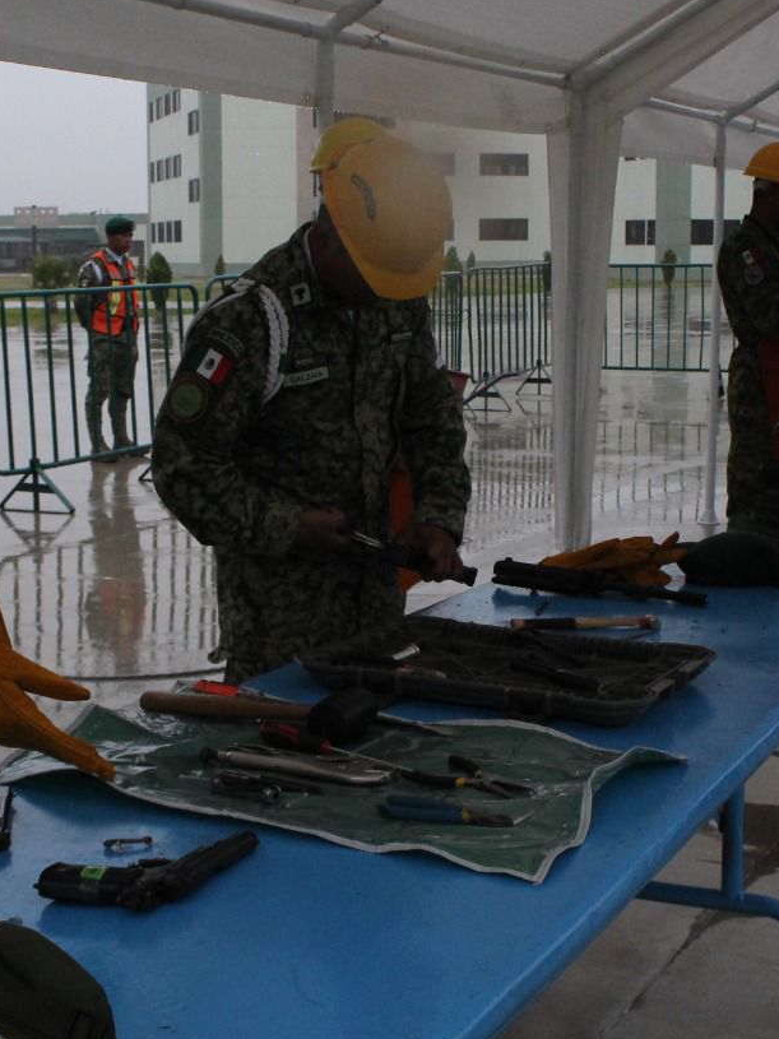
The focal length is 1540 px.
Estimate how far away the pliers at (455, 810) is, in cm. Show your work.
Edges: (379, 804), (515, 821)
Physical size across the view ≈ 15.7 cm
Size in pixels = √((515 - 379)² + (821 - 804)²) = 137 px
Distance = focal length · physical size / size in pixels = 1540 · 15.7 / 137 = 176.5 cm
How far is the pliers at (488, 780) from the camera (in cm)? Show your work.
Edges: (448, 756), (531, 794)
Physical size across the view ≈ 11.2 cm
Size in pixels = √((531 - 448)² + (794 - 756)²) = 91 px
Distance = focal length · physical size / size in pixels = 1540 · 11.2 / 91 = 189.5 cm
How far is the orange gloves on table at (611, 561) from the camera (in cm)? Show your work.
Edges: (540, 564), (683, 551)
Physical size across the view ≈ 29.9 cm
Size in pixels = √((683 - 540)² + (564 - 551)²) = 144 px
Distance = focal length · physical size / size in pixels = 1540 · 29.9 / 144 = 319.8 cm
